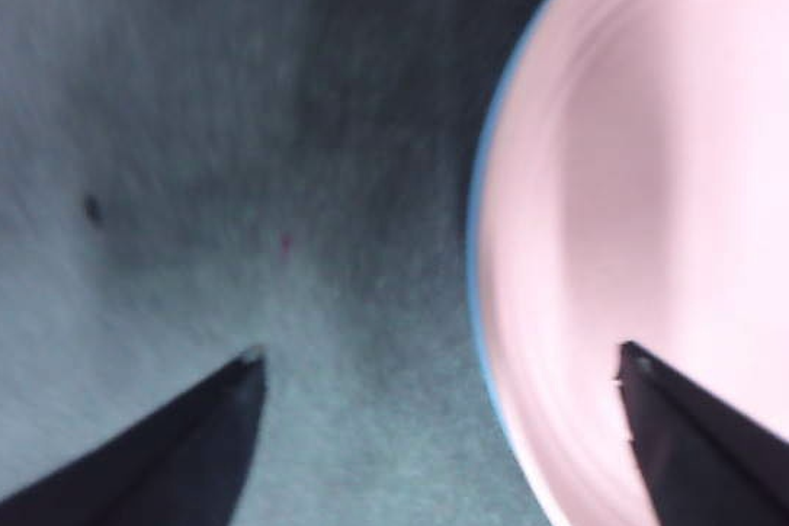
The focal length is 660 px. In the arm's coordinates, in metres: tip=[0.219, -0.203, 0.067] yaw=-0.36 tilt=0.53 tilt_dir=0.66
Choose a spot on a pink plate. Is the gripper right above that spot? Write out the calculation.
Pink plate: pixel (686, 191)
Where the gripper would land: (393, 338)
Gap right in the image ≈ 0.083 m
Gap up in the image ≈ 0.040 m
Image right, in the arm's axes = (cos(yaw), sin(yaw)) = (cos(-0.36), sin(-0.36)) = (0.936, -0.352)
Image up, in the arm's axes = (-sin(yaw), cos(yaw)) = (0.352, 0.936)
Move = gap right × image right + gap up × image up = 0.083 × (0.936, -0.352) + 0.040 × (0.352, 0.936) = (0.092, 0.008) m
New position = tip + move = (0.219, -0.203) + (0.092, 0.008) = (0.311, -0.195) m
Length of the move = √(0.092² + 0.008²) = 0.092 m
Lined up (within 0.02 m)? 0.092 ≥ 0.02, so no
